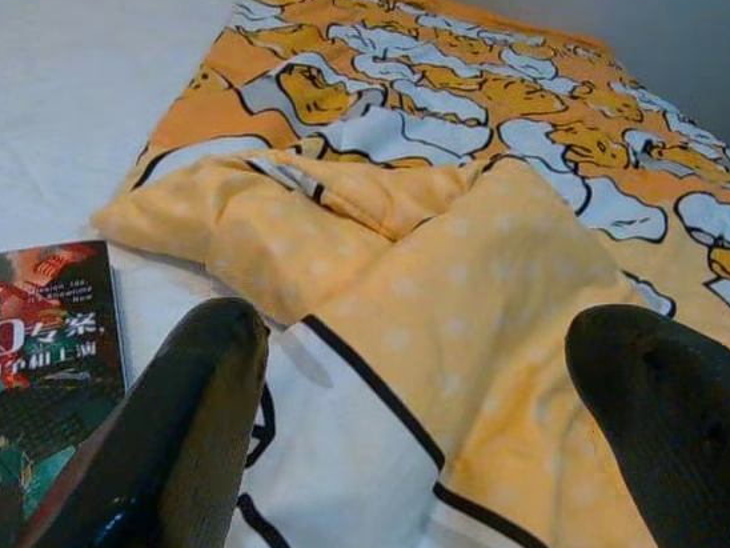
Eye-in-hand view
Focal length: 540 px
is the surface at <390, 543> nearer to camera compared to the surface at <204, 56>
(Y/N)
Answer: Y.
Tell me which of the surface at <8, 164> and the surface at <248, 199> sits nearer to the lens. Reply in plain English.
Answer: The surface at <248, 199> sits closer.
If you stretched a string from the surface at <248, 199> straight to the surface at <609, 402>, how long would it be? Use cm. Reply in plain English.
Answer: Roughly 29.2 centimeters.
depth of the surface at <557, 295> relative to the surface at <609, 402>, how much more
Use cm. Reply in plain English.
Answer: About 21.2 centimeters further away.
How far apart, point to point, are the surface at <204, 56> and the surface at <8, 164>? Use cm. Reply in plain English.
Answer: Just about 32.6 centimeters.
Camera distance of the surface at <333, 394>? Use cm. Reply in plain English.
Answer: Its depth is about 22.9 centimeters.
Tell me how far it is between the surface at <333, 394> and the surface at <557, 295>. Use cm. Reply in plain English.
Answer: My estimate is 14.8 centimeters.
